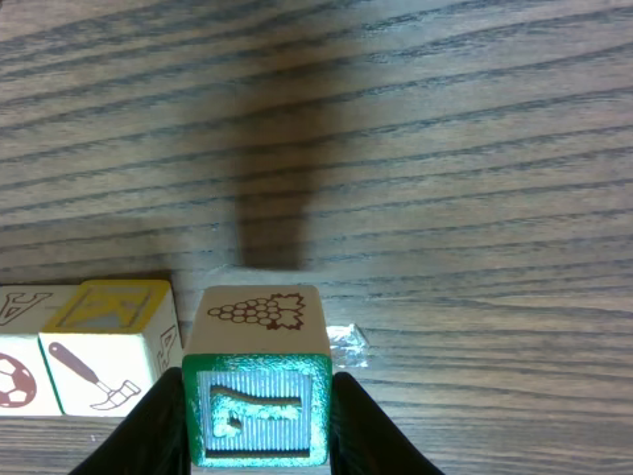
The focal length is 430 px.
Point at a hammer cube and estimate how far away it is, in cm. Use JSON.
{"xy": [111, 335], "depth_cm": 11.6}
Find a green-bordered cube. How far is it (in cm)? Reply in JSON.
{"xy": [257, 367], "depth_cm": 8.2}
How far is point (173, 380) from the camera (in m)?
0.081
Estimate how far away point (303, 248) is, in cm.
13.3
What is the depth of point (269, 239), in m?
0.133
